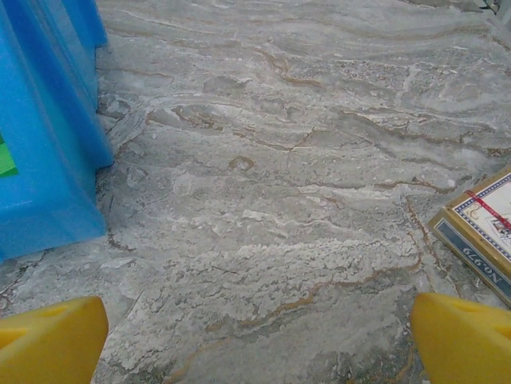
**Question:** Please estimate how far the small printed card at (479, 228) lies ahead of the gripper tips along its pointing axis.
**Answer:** 5.3 centimetres

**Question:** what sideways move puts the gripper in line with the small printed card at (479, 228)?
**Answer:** 10.3 centimetres to the right

